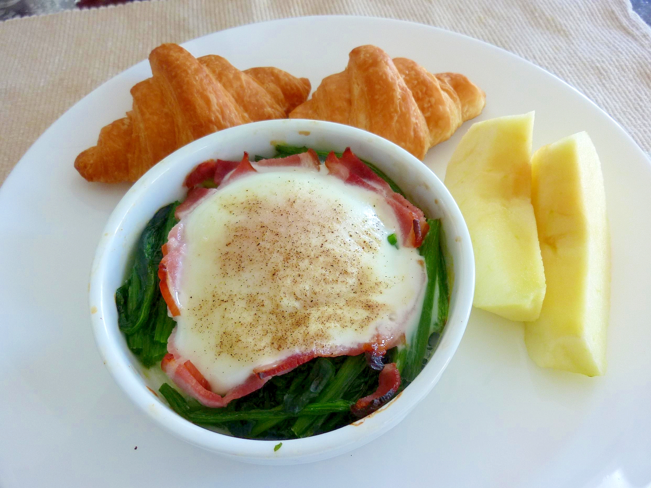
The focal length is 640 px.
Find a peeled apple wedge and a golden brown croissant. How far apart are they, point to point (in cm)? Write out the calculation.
Peeled apple wedge: pixel (571, 257), depth ≈ 18.4 cm
Golden brown croissant: pixel (186, 110), depth ≈ 21.1 cm
Difference across the image ≈ 12.6 cm
Depth difference = 21.1 - 18.4 = 2.7 cm
Straight-line distance = √(difference across the image² + depth difference²) = √(12.6² + 2.7²) = 12.9 cm
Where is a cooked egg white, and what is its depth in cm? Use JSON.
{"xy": [289, 274], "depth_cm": 16.1}
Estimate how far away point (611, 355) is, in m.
0.18
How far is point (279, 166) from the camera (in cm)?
18.7
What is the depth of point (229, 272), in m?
0.16
